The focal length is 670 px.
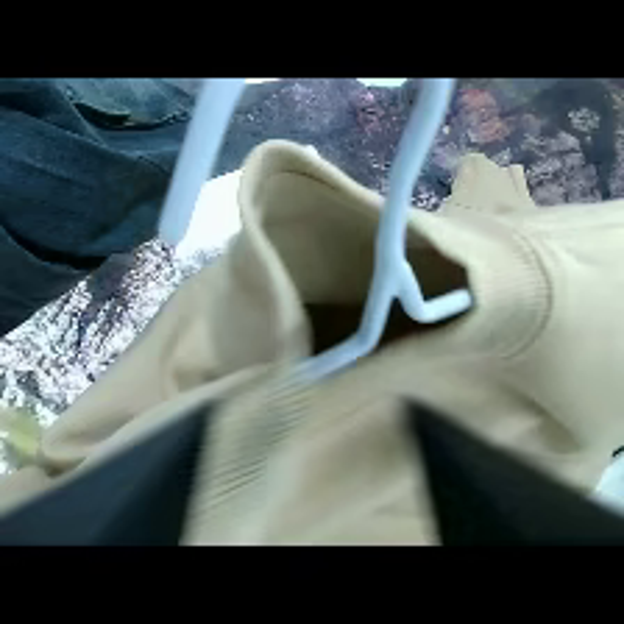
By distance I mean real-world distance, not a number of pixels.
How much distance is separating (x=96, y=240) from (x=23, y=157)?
8.3cm

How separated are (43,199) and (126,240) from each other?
0.082 m

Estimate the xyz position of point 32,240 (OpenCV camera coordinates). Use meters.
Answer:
(-0.173, -0.055, 0.447)

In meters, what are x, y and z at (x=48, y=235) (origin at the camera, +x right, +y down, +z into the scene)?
(-0.164, -0.060, 0.454)

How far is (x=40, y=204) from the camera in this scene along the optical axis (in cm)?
43.8

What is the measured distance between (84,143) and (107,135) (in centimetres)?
5.2

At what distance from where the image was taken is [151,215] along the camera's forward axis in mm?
517

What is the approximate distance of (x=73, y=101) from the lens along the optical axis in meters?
0.458

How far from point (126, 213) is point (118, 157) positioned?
4.5cm

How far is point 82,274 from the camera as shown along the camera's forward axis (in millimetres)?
490

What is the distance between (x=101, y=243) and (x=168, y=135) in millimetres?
112

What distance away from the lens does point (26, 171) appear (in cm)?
42.4

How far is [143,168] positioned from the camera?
0.493 meters

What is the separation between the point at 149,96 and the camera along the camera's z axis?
0.546m

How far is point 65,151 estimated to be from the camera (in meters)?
0.436

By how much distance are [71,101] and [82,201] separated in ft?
0.219

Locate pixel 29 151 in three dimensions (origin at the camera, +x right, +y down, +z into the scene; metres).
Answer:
(-0.166, -0.109, 0.424)

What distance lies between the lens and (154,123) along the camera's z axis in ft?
1.749
